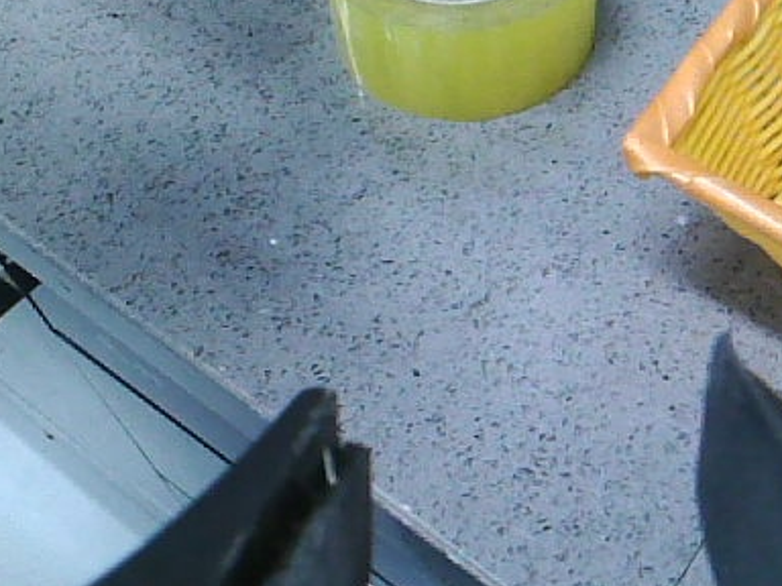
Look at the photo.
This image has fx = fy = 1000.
How far is the tape seen at x=487, y=55 from the end effector fingertips in inches? About 10.4 inches.
